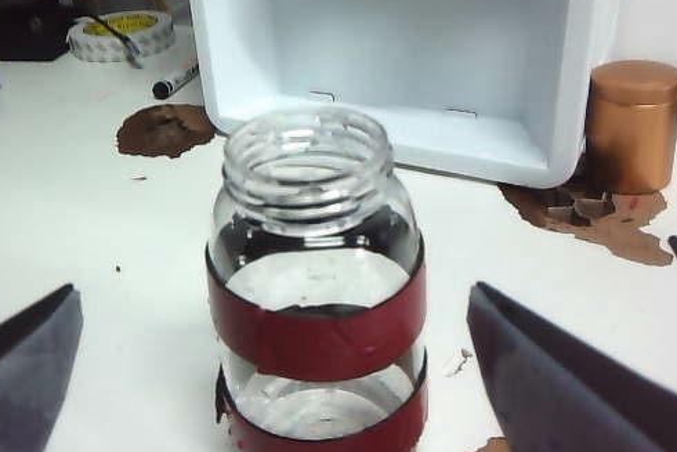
Counting objects from the left edge of the photo, would the bottle at (317, 275) be counted before the copper-coloured cylinder at (634, 126)?
A: yes
B: no
Answer: A
Which word wrongly describes where the bottle at (317, 275) is relative to the copper-coloured cylinder at (634, 126), right or left?
A: left
B: right
Answer: B
If both were the same real size, which would look smaller in the photo: the bottle at (317, 275) or the copper-coloured cylinder at (634, 126)?
A: the copper-coloured cylinder
B: the bottle
Answer: A
